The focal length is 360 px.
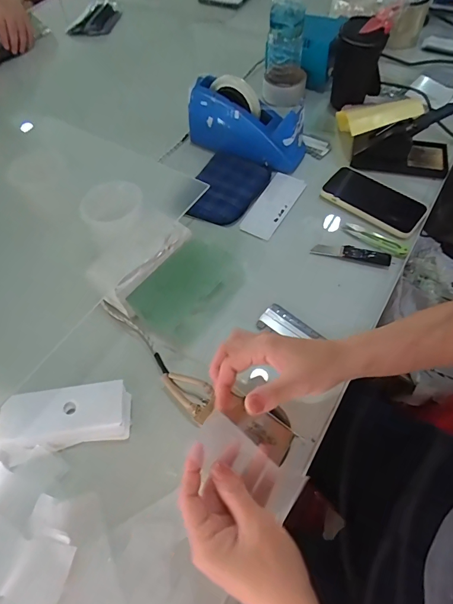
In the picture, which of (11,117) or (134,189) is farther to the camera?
(11,117)

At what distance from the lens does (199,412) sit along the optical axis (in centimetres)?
41.6

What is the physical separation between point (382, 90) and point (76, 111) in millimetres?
854

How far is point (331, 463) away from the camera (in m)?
0.640

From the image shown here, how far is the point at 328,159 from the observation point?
0.674 metres

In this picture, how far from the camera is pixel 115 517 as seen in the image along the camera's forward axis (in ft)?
1.251

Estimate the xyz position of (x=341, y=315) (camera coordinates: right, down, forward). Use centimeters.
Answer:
(17.2, 2.0, 54.2)

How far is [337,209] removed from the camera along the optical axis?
605 mm

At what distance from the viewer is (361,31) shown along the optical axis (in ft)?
2.021

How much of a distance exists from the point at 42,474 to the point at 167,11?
117.0 cm

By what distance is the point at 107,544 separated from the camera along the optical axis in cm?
36.3

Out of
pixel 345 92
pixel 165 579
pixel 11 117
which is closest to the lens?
pixel 165 579

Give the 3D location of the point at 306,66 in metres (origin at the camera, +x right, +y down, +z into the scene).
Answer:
(0.164, -0.486, 0.749)

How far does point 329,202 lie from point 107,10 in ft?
2.758

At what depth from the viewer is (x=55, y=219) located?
0.576 meters

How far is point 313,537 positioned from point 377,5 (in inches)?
40.47

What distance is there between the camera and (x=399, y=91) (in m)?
0.749

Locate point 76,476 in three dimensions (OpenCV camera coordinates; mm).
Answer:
(-167, 194, 405)

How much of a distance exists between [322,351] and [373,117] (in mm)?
514

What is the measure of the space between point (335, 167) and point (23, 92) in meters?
0.869

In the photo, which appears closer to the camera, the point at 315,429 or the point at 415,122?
the point at 315,429

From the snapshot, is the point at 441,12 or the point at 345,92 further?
the point at 441,12

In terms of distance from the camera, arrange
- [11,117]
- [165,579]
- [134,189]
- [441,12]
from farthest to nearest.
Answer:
[11,117] > [441,12] > [134,189] > [165,579]
